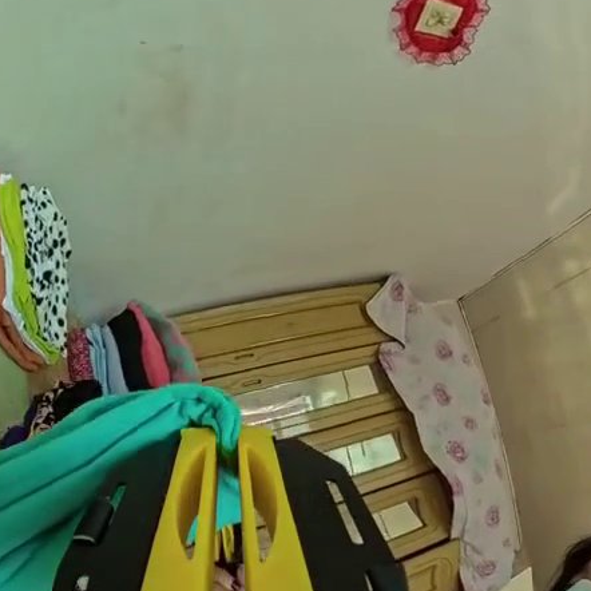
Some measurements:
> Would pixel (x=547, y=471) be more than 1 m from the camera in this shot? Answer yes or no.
yes
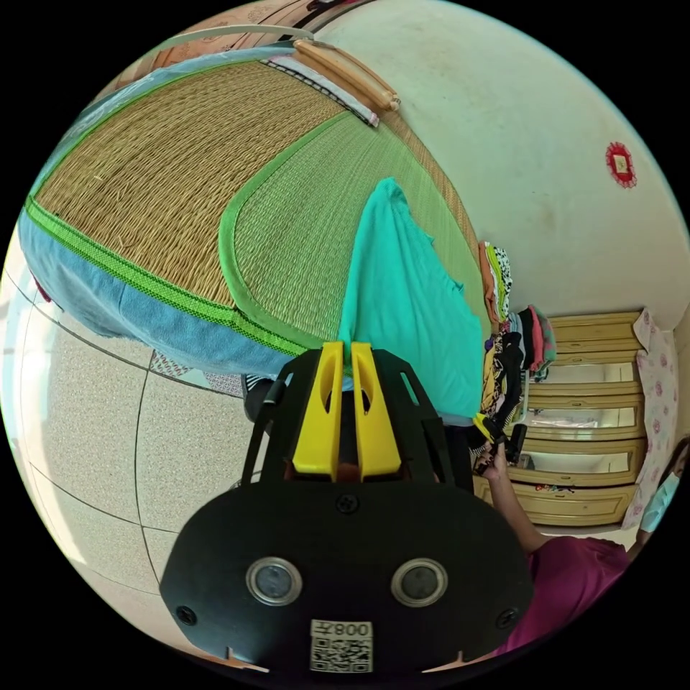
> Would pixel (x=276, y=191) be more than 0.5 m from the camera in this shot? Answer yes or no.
no
